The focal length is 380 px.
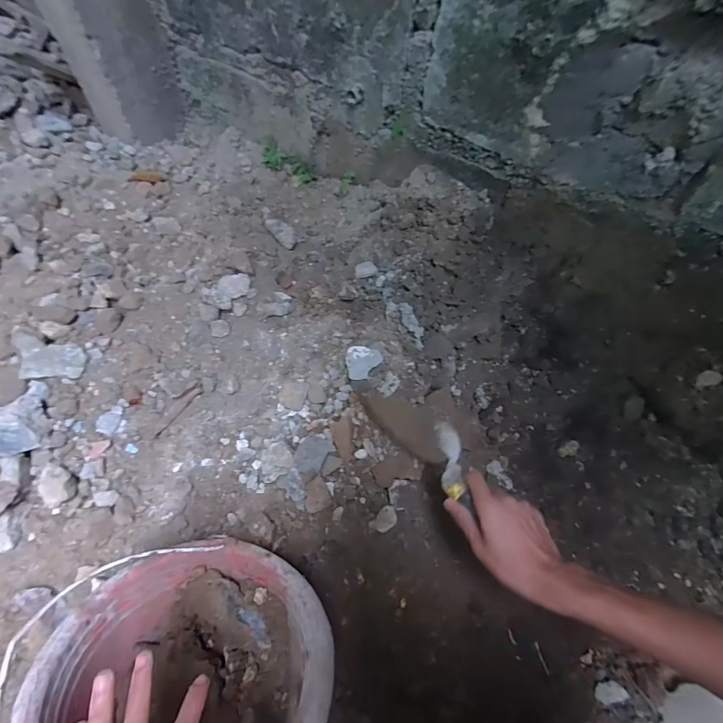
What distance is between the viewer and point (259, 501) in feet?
1.78

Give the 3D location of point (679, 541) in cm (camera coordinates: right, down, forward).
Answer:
(45.8, 25.9, 55.3)

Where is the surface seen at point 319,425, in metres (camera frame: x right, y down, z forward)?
(-0.064, 0.096, 0.576)

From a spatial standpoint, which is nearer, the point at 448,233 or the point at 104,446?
the point at 104,446

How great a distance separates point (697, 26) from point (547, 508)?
625mm

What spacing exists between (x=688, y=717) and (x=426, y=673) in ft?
0.98

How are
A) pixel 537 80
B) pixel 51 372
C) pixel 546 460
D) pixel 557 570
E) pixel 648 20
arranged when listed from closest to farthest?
pixel 557 570, pixel 648 20, pixel 537 80, pixel 51 372, pixel 546 460

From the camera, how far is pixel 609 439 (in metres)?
0.65

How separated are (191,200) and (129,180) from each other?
5.84 inches

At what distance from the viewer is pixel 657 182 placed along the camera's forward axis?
0.51m

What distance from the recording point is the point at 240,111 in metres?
0.81

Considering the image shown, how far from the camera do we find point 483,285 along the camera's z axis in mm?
647

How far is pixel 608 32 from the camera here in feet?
1.43

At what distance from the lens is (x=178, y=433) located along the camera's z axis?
0.56m

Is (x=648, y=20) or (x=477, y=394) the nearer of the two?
(x=648, y=20)

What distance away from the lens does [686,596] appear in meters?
0.51

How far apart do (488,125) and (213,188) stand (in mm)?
534

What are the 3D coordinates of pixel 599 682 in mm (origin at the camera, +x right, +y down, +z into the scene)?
(294, 397, 474)

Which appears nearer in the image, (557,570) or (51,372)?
(557,570)

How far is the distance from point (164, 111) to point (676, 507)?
1.23 metres

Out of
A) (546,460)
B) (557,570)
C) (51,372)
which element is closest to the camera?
(557,570)

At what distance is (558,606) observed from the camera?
0.35m

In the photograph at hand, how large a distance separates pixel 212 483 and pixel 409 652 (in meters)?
0.34
